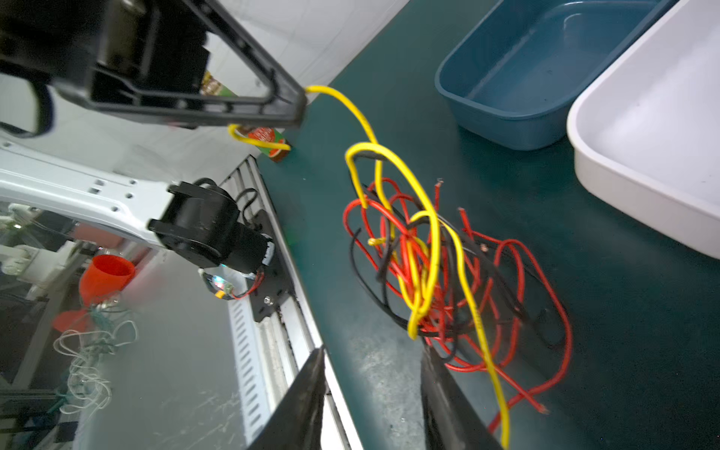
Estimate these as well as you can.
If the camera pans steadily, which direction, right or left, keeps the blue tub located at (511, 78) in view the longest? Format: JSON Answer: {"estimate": "right"}
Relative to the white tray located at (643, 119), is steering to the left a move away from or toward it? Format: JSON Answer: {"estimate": "away from"}
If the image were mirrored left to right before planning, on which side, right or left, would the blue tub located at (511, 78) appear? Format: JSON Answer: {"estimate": "left"}
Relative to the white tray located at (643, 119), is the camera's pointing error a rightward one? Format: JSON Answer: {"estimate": "no"}
